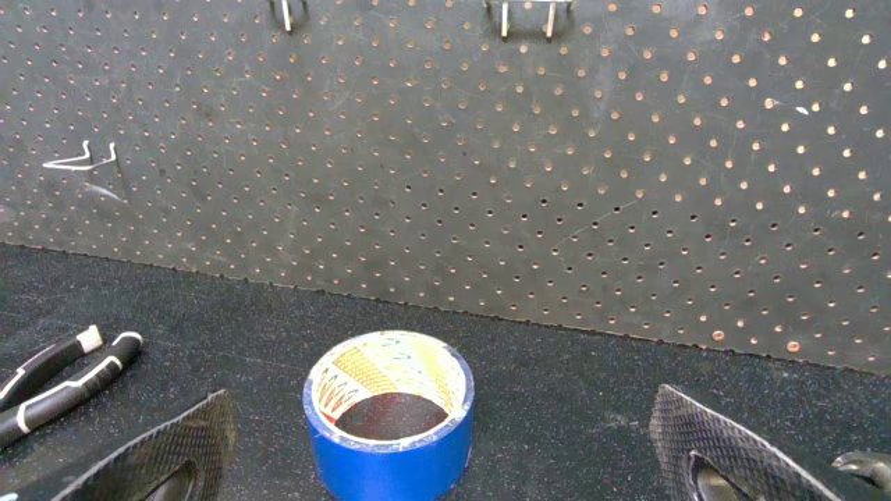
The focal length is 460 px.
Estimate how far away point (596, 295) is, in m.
0.351
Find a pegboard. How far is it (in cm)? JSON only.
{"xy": [614, 178], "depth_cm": 31.4}
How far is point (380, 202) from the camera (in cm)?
36.2
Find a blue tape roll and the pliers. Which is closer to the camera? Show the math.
Blue tape roll: pixel (409, 468), depth ≈ 22.1 cm
Pliers: pixel (29, 409), depth ≈ 27.1 cm
Comparison: 22.1 < 27.1
Answer: blue tape roll
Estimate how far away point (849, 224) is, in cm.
29.3
